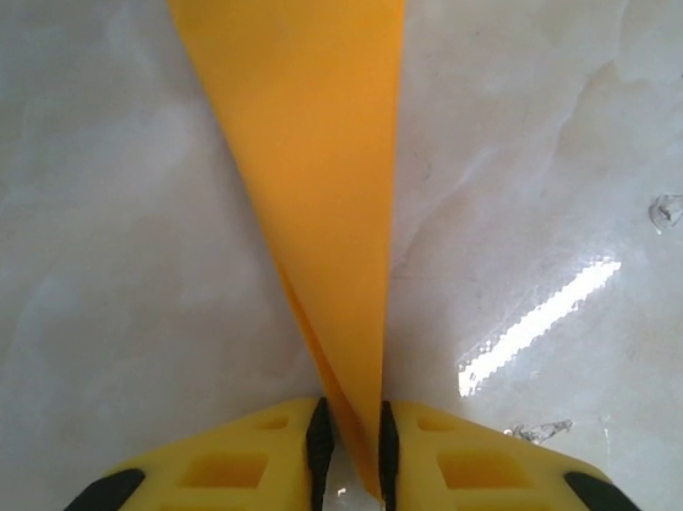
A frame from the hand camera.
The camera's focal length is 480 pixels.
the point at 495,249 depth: 9.2 centimetres
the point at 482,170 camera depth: 9.0 centimetres
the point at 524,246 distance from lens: 9.2 centimetres
